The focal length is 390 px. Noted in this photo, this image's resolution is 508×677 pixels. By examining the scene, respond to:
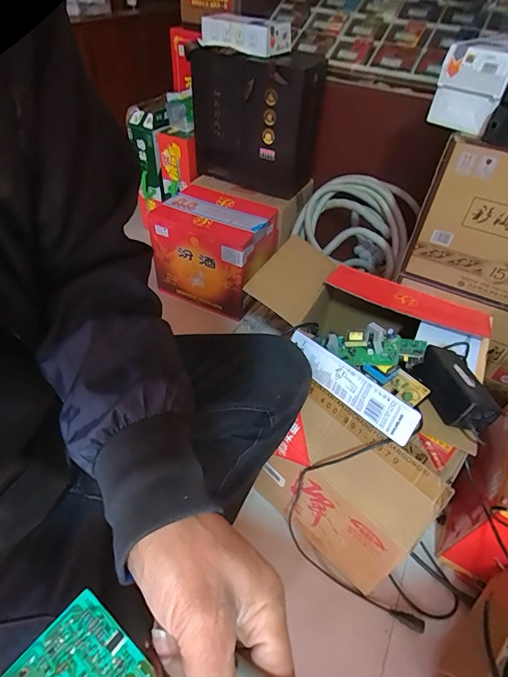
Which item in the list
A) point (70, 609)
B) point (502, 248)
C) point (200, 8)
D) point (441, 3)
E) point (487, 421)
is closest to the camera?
point (70, 609)

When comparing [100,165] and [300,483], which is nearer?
[100,165]

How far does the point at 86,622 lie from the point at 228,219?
3.387ft

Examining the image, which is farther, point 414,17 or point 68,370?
point 414,17

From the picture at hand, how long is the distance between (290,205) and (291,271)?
0.44 meters

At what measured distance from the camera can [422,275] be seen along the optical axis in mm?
925

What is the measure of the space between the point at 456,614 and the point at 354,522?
340mm

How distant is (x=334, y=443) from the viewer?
59.7 cm

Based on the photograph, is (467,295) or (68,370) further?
(467,295)

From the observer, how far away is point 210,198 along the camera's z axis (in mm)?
1201

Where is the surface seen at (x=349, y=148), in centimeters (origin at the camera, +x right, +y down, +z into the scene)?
(29.5, -59.0, 119.6)

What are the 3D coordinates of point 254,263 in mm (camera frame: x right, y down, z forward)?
(1, -226, 1162)

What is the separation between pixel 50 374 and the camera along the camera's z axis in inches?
11.58

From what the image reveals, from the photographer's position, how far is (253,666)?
20.2cm

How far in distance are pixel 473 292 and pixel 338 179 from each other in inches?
22.46

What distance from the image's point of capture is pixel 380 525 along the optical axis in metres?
0.55

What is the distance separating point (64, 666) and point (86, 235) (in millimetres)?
267

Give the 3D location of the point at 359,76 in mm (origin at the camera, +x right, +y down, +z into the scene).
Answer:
(298, -740, 1089)

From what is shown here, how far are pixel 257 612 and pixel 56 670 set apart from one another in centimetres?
10.9

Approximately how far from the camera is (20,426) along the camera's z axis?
12.27 inches

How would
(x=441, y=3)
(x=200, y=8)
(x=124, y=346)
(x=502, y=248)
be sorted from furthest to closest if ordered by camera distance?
(x=200, y=8) → (x=441, y=3) → (x=502, y=248) → (x=124, y=346)

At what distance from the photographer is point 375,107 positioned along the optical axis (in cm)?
108.9

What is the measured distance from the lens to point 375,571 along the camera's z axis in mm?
620
